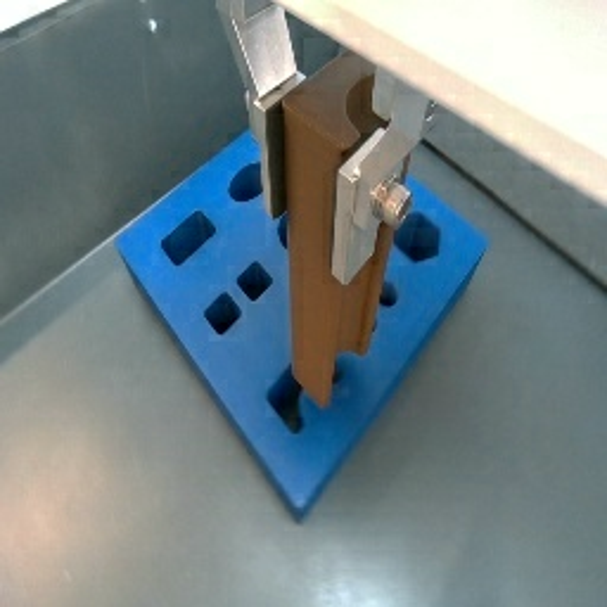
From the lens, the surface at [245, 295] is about 29 centimeters away.
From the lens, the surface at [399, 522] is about 27 centimeters away.
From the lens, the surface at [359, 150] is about 11 centimeters away.
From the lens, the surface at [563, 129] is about 6 centimeters away.
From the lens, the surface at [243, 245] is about 31 centimeters away.
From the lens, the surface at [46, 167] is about 32 centimeters away.
